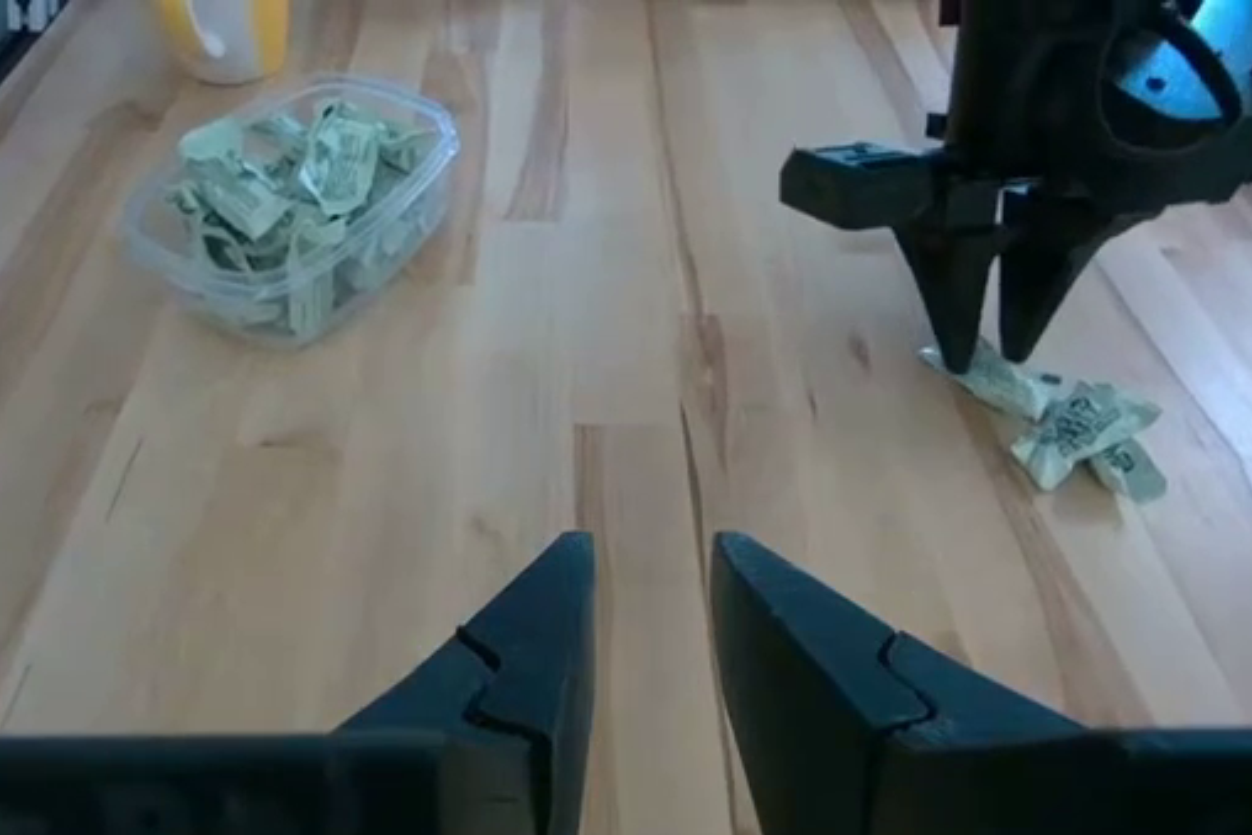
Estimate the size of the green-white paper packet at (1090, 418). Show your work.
Physical size ≈ 5.2 cm
Opposite edges: (1023, 464), (1128, 394)
Size in pixels = √((1128 - 1023)² + (464 - 394)²) = 126 px
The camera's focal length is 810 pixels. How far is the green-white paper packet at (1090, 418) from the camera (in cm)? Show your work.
Depth = focal length × physical size / size in pixels = 810 × 5.2 / 126 = 33.4 cm
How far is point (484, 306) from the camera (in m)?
0.358
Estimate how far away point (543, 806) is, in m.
0.061
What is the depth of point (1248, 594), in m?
0.288
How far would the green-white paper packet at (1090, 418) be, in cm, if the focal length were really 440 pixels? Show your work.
Depth = focal length × physical size / size in pixels = 440 × 5.2 / 126 = 18.2 cm
